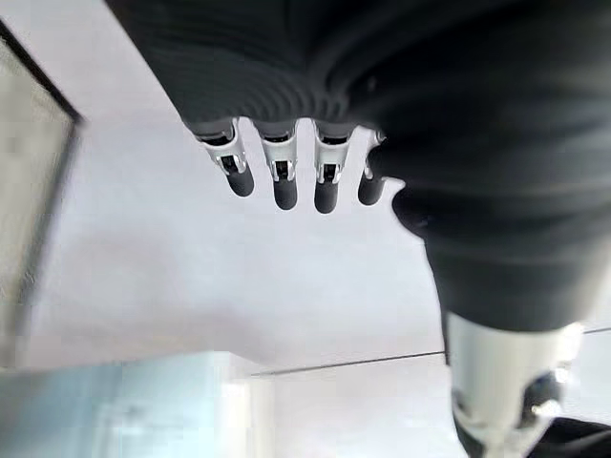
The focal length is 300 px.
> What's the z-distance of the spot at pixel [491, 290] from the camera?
7.2 centimeters
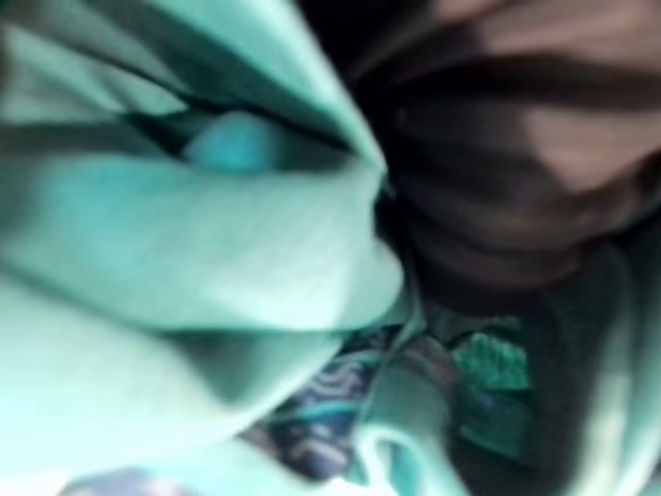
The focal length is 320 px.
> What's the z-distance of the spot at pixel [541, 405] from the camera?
8.2 centimeters
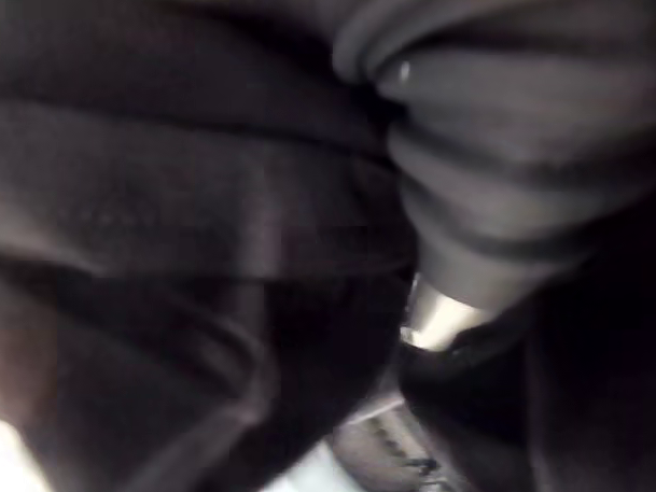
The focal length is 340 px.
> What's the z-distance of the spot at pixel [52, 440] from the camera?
7.8 centimeters
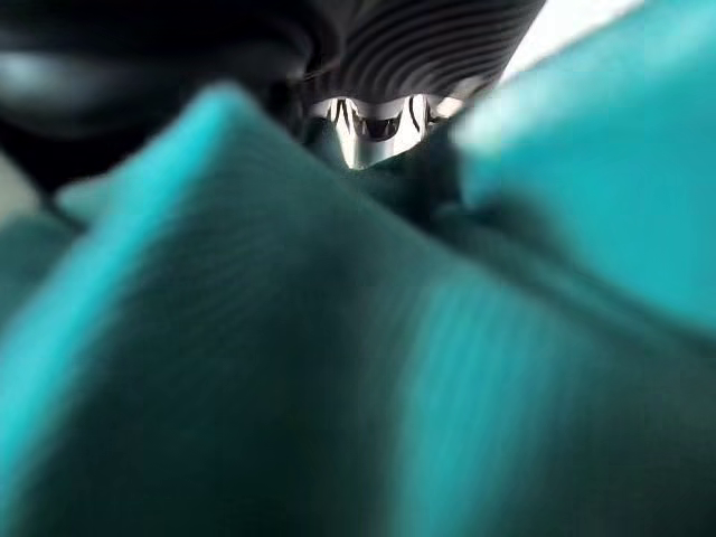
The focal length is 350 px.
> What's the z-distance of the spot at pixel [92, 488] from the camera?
4.5 centimeters
